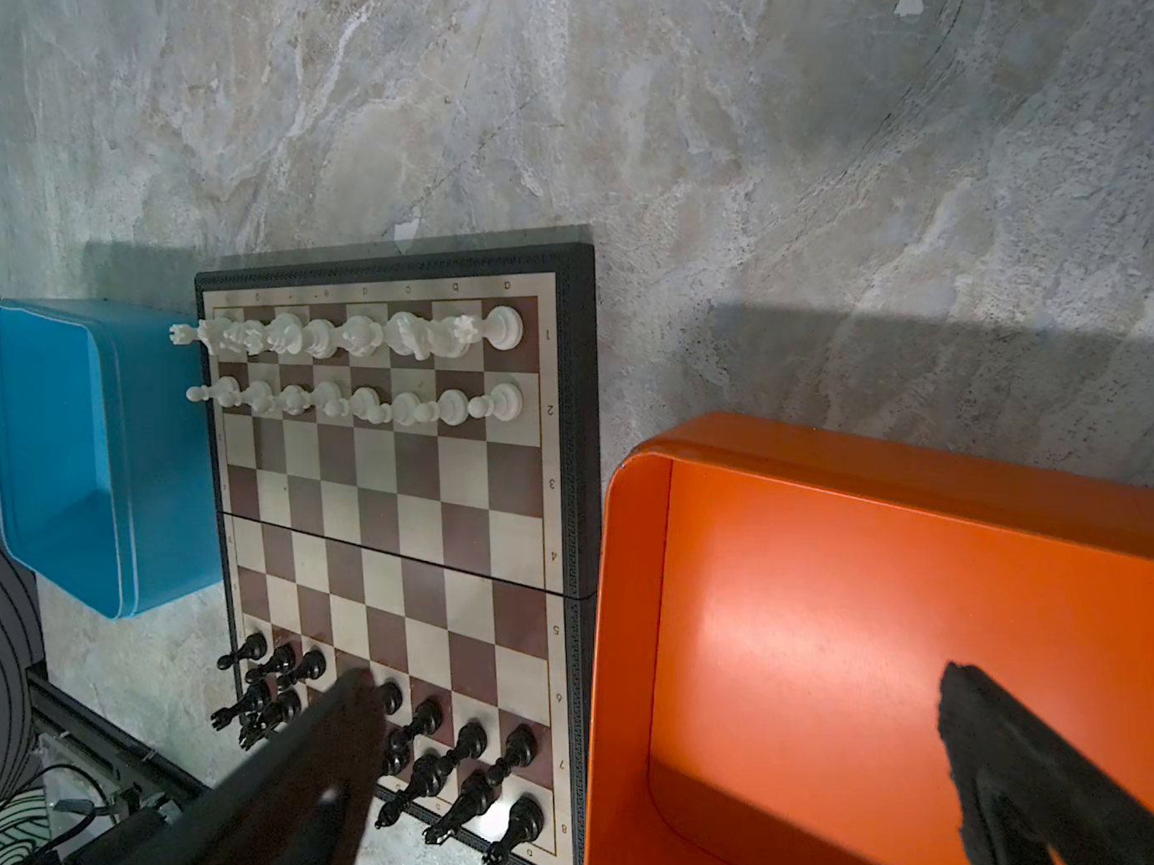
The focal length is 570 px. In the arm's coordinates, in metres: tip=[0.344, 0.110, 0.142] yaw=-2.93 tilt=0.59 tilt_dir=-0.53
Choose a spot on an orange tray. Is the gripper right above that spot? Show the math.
Orange tray: pixel (816, 563)
Going straight down, the gripper lands at: (806, 493)
Error right in the picture ≈ 0.004 m
Error up in the picture ≈ -0.024 m
Picture right, in the arm's axes = (cos(yaw), sin(yaw)) = (cos(-2.93), sin(-2.93)) = (-0.978, -0.210)
Picture up, in the arm's axes = (-sin(yaw), cos(yaw)) = (0.210, -0.978)
Move = error right × picture right + error up × picture up = 0.004 × (-0.978, -0.210) + (-0.024) × (0.210, -0.978) = (-0.009, 0.023) m
Goal = tip + move = (0.344, 0.110) + (-0.009, 0.023) = (0.335, 0.133) m
Distance to move = √((-0.009)² + 0.023²) = 0.025 m
Lined up (within 0.02 m)? 0.025 ≥ 0.02, so no
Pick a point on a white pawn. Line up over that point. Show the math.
White pawn: pixel (503, 403)
Going straight down, the gripper lands at: (806, 493)
Error right in the picture ≈ -0.129 m
Error up in the picture ≈ 0.028 m
Picture right, in the arm's axes = (cos(yaw), sin(yaw)) = (cos(-2.93), sin(-2.93)) = (-0.978, -0.210)
Picture up, in the arm's axes = (-sin(yaw), cos(yaw)) = (0.210, -0.978)
Move = error right × picture right + error up × picture up = -0.129 × (-0.978, -0.210) + 0.028 × (0.210, -0.978) = (0.132, 0.000) m
Goal = tip + move = (0.344, 0.110) + (0.132, 0.000) = (0.476, 0.110) m
Distance to move = √(0.132² + 0.000²) = 0.132 m
Lined up already (within 0.02 m)? 0.132 ≥ 0.02, so no
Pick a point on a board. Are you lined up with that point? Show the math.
Board: pixel (409, 543)
Going straight down, the gripper lands at: (806, 493)
Error right in the picture ≈ -0.200 m
Error up in the picture ≈ -0.046 m
Picture right, in the arm's axes = (cos(yaw), sin(yaw)) = (cos(-2.93), sin(-2.93)) = (-0.978, -0.210)
Picture up, in the arm's axes = (-sin(yaw), cos(yaw)) = (0.210, -0.978)
Move = error right × picture right + error up × picture up = -0.200 × (-0.978, -0.210) + (-0.046) × (0.210, -0.978) = (0.186, 0.087) m
Goal = tip + move = (0.344, 0.110) + (0.186, 0.087) = (0.530, 0.197) m
Distance to move = √(0.186² + 0.087²) = 0.205 m
Lined up (within 0.02 m)? 0.205 ≥ 0.02, so no
